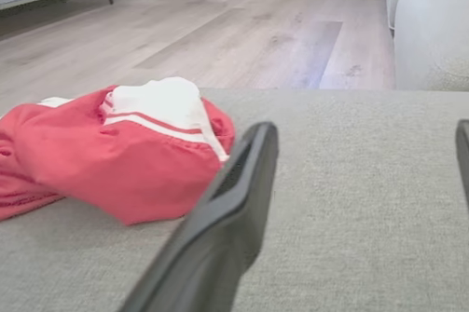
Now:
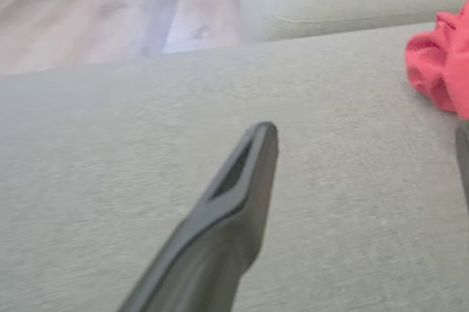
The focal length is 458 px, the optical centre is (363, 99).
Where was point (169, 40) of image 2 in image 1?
[325, 74]
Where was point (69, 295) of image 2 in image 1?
[302, 272]
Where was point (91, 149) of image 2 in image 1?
[309, 160]
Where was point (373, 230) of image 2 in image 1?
out of view
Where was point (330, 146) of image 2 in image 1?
out of view
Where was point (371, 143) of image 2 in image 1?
out of view
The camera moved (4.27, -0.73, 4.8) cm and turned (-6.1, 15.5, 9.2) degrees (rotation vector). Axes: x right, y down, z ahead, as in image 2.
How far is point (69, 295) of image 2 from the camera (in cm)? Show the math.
Match in image 1: (302, 272)
Lens distortion: too large to triangulate
Depth by eye ≈ 19.8 cm
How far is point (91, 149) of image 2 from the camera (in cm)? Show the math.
Match in image 1: (309, 160)
Lens distortion: small
Without the rotation = (309, 160) rotated by (6.1, -15.5, -9.2) degrees = (185, 132)
Parallax in x = 185 - 91 = 94 px
Pixels from centre = 185 - 363 = -178 px
Depth = (focal length × move right - pixels from centre × move ahead) / parallax = (458 × 4.27 - (-178) × 4.8) / 94 = (1955.66 - (-854.4)) / 94 = 2810.06 / 94 = 29.9 cm
